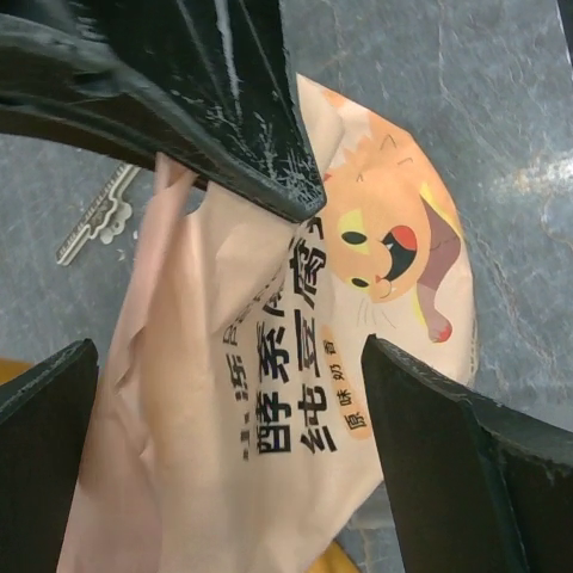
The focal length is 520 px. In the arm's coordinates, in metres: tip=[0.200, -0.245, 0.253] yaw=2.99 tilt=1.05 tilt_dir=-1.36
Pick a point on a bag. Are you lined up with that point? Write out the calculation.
Bag: at (230, 472)
Going straight down, the gripper lands at: (231, 352)
Error right in the image ≈ 0.005 m
Error up in the image ≈ -0.032 m
Image right, in the arm's axes = (cos(yaw), sin(yaw)) = (cos(2.99), sin(2.99)) = (-0.989, 0.151)
Image up, in the arm's axes = (-sin(yaw), cos(yaw)) = (-0.151, -0.989)
Move = error right × image right + error up × image up = 0.005 × (-0.989, 0.151) + (-0.032) × (-0.151, -0.989) = (0.000, 0.032) m
New position = tip + move = (0.200, -0.245) + (0.000, 0.032) = (0.200, -0.213) m
Distance to move = √(0.000² + 0.032²) = 0.032 m
Lined up (within 0.02 m)? 0.032 ≥ 0.02, so no
